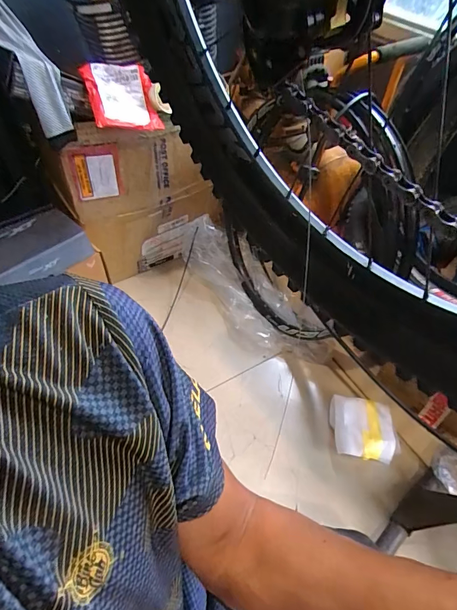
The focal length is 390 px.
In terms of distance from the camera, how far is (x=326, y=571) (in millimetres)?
287

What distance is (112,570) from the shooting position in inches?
8.91

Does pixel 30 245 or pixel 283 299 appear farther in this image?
pixel 283 299

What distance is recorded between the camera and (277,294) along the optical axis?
1.176m

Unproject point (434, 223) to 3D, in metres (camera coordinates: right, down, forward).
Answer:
(0.463, -0.183, 0.881)

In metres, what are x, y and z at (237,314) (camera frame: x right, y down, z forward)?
(0.027, 0.028, 1.153)

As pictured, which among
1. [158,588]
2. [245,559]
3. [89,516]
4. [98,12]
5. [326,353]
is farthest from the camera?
[326,353]

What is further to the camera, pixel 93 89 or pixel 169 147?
pixel 169 147

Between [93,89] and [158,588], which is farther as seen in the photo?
[93,89]

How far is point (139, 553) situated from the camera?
0.249m

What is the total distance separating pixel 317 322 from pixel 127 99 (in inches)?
28.25

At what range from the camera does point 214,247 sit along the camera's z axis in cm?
119.5

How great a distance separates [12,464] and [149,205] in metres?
0.912

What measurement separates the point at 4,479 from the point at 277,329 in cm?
94.4

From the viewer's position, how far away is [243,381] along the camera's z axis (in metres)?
1.046

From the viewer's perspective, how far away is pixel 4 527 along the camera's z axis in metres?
0.177

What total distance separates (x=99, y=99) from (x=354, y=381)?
902mm

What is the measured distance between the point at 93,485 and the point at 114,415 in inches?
1.58

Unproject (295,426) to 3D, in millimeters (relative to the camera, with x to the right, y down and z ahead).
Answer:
(168, 305, 983)

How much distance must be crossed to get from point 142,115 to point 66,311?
0.718 metres

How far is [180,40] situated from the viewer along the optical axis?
385 mm

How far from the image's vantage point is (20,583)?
0.183 m

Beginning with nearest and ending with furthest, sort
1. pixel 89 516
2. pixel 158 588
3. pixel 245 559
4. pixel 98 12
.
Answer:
pixel 89 516
pixel 158 588
pixel 245 559
pixel 98 12
